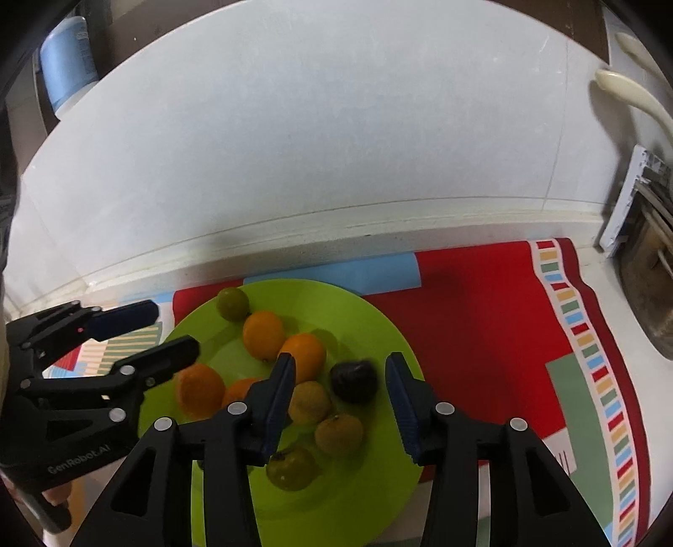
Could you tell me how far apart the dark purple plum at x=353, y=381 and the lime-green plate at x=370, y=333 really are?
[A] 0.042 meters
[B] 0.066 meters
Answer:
A
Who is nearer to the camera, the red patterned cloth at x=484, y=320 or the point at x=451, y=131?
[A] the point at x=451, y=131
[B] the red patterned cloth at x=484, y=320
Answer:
A
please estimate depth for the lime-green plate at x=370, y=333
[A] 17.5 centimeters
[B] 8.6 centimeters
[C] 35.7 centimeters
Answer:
A
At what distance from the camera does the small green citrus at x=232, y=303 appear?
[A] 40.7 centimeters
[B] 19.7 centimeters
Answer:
B
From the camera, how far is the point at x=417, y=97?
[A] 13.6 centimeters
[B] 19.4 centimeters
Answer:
A
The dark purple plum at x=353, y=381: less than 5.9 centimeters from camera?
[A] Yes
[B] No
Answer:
B
